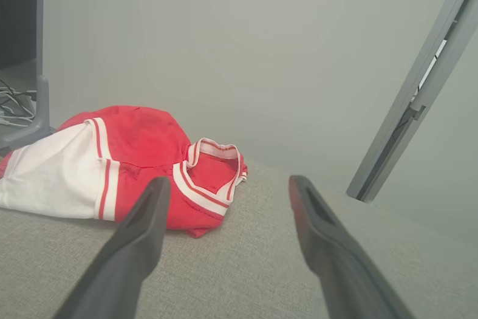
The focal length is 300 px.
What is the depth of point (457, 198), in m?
0.674
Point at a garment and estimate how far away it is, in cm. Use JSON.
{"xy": [79, 175], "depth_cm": 26.8}
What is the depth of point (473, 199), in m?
0.664
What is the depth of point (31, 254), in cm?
22.7
